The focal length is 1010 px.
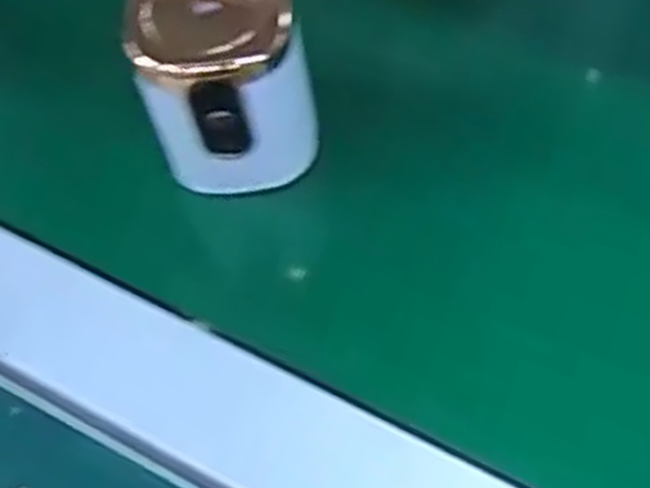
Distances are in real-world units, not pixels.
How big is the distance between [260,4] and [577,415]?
0.25 m

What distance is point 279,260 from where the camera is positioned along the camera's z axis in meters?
0.45

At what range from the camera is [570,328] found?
0.48m

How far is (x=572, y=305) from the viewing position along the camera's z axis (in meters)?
0.48

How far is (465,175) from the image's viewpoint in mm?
484

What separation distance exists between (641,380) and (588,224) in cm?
7.7

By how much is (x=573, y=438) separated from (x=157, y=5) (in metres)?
0.28

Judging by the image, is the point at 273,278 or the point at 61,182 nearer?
the point at 273,278

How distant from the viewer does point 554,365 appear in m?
0.47

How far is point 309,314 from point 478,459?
10.1 centimetres

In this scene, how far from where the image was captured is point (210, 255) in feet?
1.43

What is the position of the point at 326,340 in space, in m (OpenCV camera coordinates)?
(0.001, 0.042, 0.454)

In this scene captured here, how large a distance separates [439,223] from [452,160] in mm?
32

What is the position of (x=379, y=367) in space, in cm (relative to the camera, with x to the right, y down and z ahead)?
(2.5, 5.4, 46.0)

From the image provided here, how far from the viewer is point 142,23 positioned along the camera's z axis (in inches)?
13.28

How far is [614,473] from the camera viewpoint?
1.554 ft

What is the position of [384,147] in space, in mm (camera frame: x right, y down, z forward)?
(29, -46, 480)

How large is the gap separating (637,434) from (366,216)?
16.3 cm

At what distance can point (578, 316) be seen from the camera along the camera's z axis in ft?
1.57
